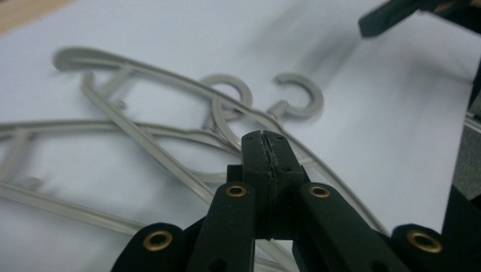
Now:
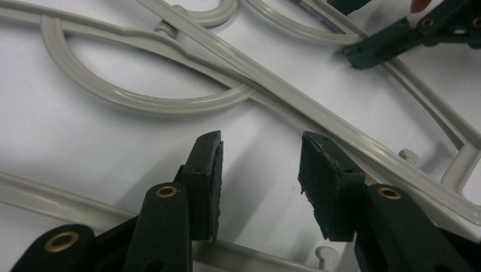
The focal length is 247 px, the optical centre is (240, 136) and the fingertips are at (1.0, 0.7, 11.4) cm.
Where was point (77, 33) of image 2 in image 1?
[159, 134]
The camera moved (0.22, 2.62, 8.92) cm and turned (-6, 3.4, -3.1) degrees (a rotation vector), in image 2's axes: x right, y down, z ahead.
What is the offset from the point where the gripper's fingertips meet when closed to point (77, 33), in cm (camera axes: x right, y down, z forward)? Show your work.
In image 1: (159, 134)
Lens distortion: small
Corrected for the turn = (159, 134) rotated by (6, -3.4, 3.1) degrees = (143, 103)
Parallax in y = 103 − 33 = 70 px
Pixels from centre = 103 − 136 = -33 px
Depth = (focal length × move down − pixels from centre × move ahead) / parallax = (247 × 2.62 − (-33) × 8.92) / 70 = (647.14 − (-294.36)) / 70 = 941.5 / 70 = 13.4 cm
Right of the camera = (x − centre x) × depth / focal length = (77 − 240) × 13.4 / 247 = -8.8 cm
Down from the camera = (y − centre y) × depth / focal length = (33 − 136) × 13.4 / 247 = -5.6 cm
From the fingertips = (right, down, depth) − fingertips = (-8.8, -5.6, 13.4) − (1.0, 0.7, 11.4) = (-9.8, -6.3, 2.0) cm
Between the fingers? no
